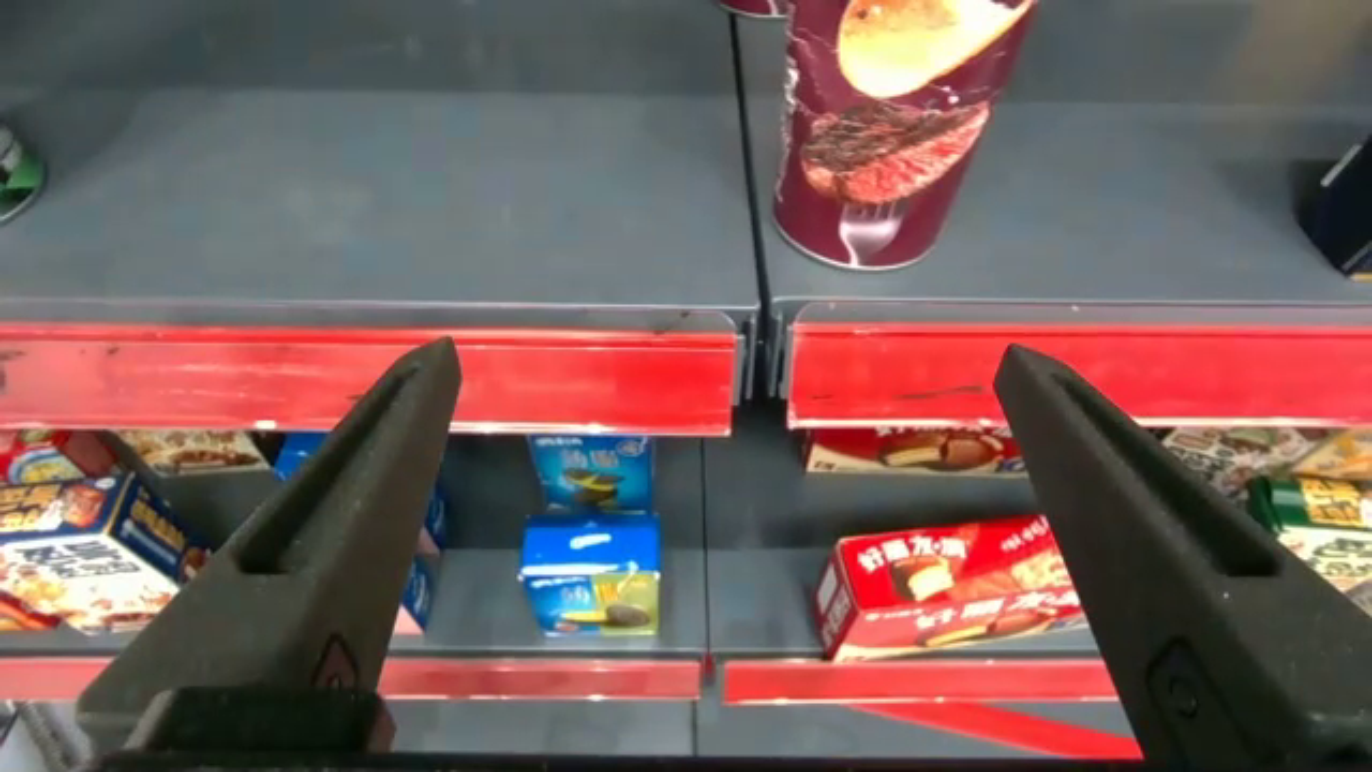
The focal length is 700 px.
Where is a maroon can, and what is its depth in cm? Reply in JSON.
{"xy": [897, 63], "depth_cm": 19.3}
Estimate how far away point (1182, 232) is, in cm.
26.3
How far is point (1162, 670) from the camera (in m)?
0.081
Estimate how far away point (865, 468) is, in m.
0.628
